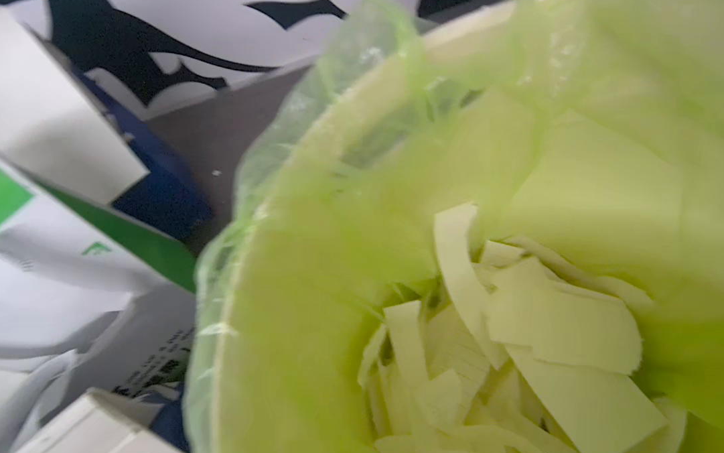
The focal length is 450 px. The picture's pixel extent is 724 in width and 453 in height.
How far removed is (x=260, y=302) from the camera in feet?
0.539

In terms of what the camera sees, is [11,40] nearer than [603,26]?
No

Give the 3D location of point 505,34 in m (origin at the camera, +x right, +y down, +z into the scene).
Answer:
(0.048, -0.060, 0.155)

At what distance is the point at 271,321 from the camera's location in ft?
0.575

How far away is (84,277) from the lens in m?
0.275

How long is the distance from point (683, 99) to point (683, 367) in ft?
0.644

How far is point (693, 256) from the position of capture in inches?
9.62

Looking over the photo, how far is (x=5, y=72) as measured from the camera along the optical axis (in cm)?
28.2

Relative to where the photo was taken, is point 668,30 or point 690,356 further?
point 690,356

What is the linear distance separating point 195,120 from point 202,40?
0.094 m

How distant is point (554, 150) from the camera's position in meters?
0.228

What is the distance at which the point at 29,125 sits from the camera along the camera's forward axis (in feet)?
0.990

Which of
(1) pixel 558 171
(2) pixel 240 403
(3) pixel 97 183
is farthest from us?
(3) pixel 97 183

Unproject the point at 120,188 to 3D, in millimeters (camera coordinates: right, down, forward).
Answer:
(-198, -29, 356)

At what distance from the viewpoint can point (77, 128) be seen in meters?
0.318

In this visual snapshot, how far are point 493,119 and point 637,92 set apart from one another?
0.175 feet

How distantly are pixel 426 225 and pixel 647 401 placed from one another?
19.1 centimetres

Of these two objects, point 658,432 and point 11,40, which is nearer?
point 11,40

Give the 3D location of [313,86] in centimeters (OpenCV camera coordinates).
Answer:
(-1.8, -4.7, 16.1)

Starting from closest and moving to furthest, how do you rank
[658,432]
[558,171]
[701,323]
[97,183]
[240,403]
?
[240,403], [558,171], [701,323], [658,432], [97,183]

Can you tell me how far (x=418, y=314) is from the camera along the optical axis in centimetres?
33.5

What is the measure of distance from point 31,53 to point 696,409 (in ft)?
1.560
